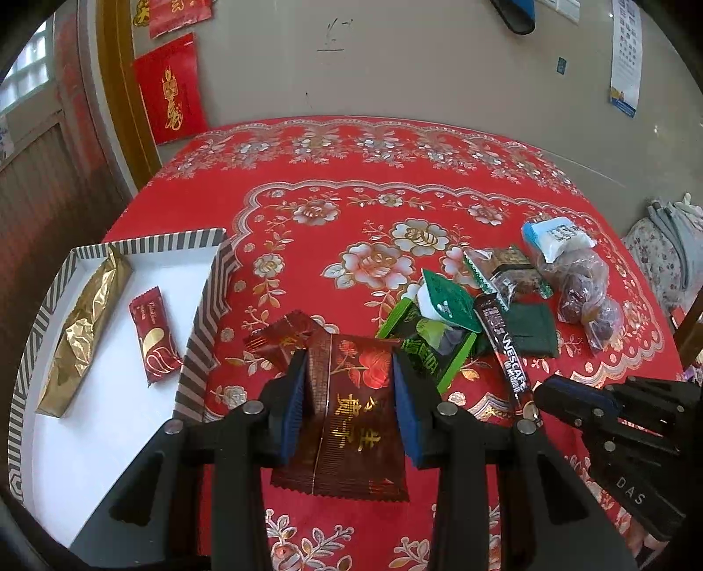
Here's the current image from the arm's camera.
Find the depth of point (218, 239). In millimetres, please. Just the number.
197

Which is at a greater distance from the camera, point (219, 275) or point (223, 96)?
point (223, 96)

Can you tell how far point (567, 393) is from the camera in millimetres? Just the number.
107

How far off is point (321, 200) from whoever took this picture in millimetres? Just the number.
281

